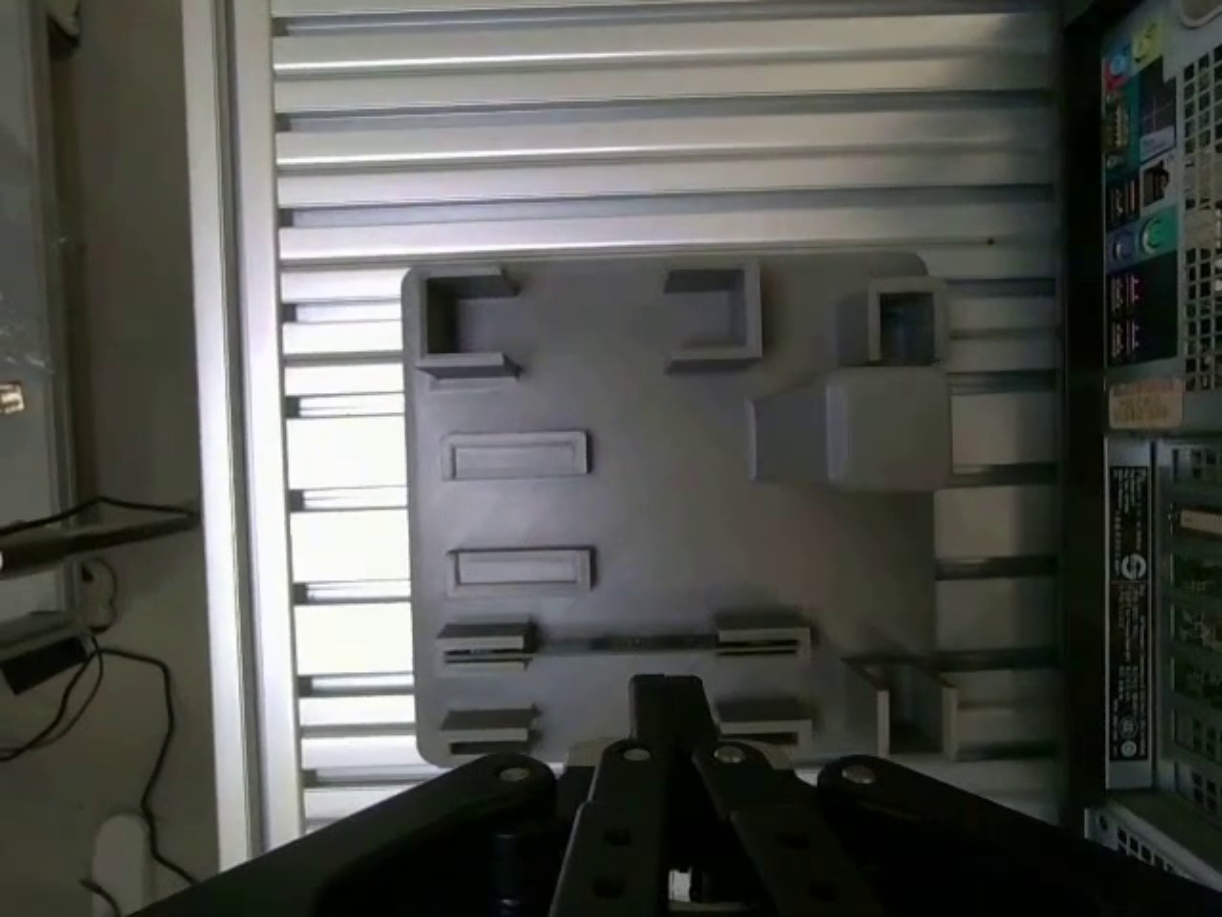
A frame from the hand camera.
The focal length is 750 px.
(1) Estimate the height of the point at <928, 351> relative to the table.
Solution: It's 3.8 centimeters up.
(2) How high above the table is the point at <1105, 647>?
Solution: It's 1.8 centimeters up.
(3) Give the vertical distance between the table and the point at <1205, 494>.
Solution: Its height is 4.4 centimeters.
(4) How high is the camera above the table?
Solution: The camera is at 31.8 centimeters.
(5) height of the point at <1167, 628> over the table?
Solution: Its height is 2.6 centimeters.
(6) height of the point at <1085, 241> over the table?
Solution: Its height is 2.0 centimeters.
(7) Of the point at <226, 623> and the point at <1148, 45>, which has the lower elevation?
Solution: It's the point at <226, 623>.
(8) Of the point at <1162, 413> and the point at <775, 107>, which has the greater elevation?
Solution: It's the point at <1162, 413>.
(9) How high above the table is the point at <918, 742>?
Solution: Its height is 3.7 centimeters.
